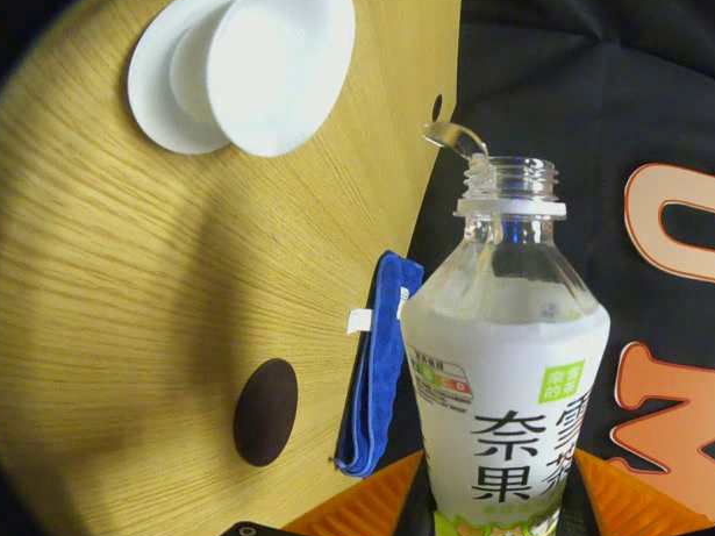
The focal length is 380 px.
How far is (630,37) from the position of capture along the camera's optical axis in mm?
562

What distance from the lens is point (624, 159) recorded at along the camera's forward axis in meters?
0.55

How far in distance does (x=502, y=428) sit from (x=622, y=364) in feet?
1.56

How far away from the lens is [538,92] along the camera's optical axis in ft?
2.20

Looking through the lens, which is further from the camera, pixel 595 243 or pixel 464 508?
pixel 595 243

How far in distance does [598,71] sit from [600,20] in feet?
0.66

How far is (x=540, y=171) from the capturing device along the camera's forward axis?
0.262 feet

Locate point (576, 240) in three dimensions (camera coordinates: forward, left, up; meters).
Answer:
(0.529, -0.350, 0.057)

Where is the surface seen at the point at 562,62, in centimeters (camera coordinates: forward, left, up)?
(64.4, -41.0, 55.8)

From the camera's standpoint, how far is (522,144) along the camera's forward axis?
68.1 cm

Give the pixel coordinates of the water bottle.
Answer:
(505, 373)

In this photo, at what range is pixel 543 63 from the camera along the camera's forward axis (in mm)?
665

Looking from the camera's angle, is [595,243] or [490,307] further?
[595,243]

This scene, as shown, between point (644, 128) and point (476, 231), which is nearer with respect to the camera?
point (476, 231)

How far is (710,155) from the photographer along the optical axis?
0.48 meters

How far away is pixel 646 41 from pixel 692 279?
70.3 cm

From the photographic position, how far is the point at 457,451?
0.09 metres

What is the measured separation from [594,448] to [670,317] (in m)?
0.25
